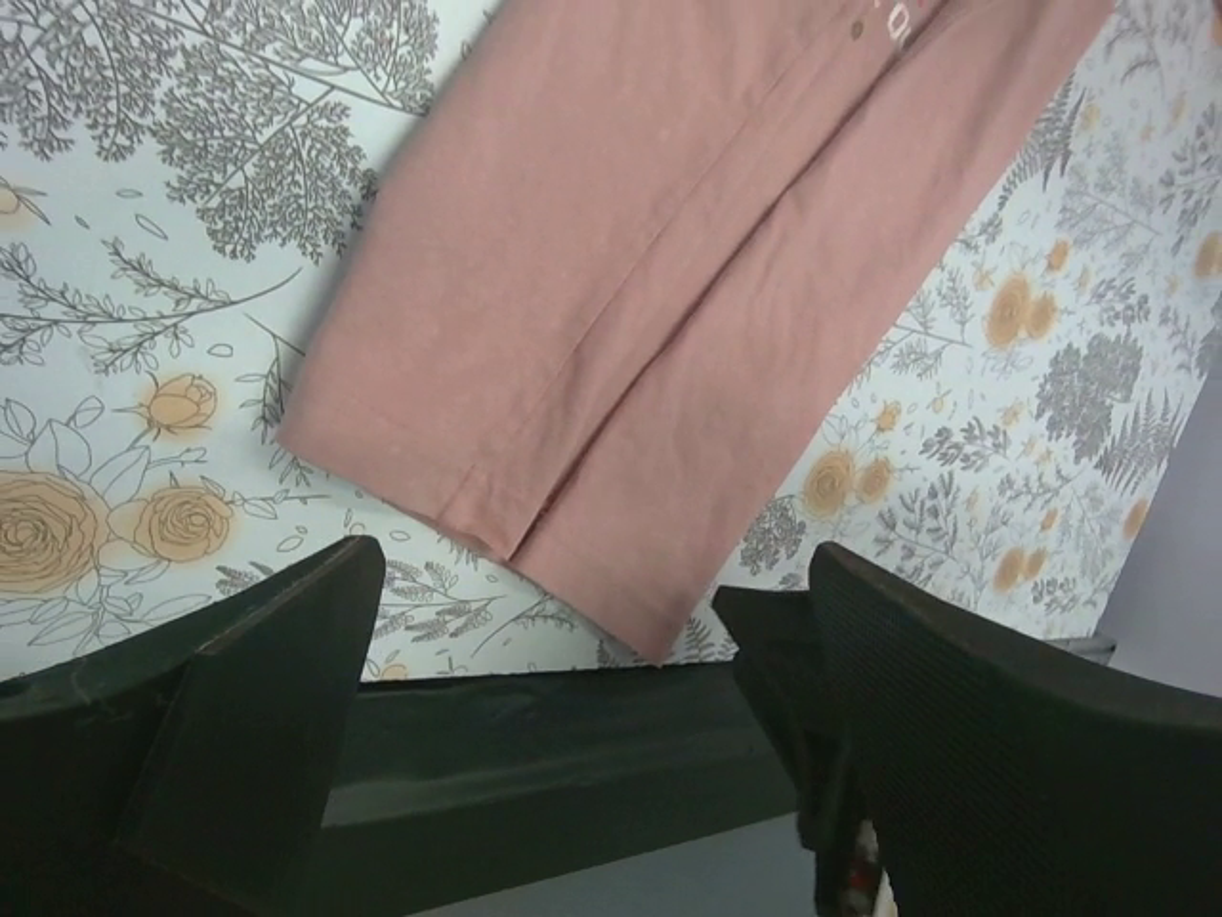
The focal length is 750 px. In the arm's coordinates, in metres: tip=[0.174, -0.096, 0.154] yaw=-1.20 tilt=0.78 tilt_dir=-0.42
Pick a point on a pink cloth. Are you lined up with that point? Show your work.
Pink cloth: at (659, 218)
Where the gripper would land if it went straight down: (367, 404)
Gap right in the picture ≈ 0.125 m
Gap up in the picture ≈ 0.057 m
Picture right, in the arm's axes = (cos(yaw), sin(yaw)) = (cos(-1.20), sin(-1.20)) = (0.362, -0.932)
Picture up, in the arm's axes = (-sin(yaw), cos(yaw)) = (0.932, 0.362)
Move = gap right × picture right + gap up × picture up = 0.125 × (0.362, -0.932) + 0.057 × (0.932, 0.362) = (0.098, -0.096) m
Goal = tip + move = (0.174, -0.096) + (0.098, -0.096) = (0.272, -0.192) m
Length of the move = √(0.098² + (-0.096)²) = 0.137 m
Lined up (within 0.02 m)? 0.137 ≥ 0.02, so no
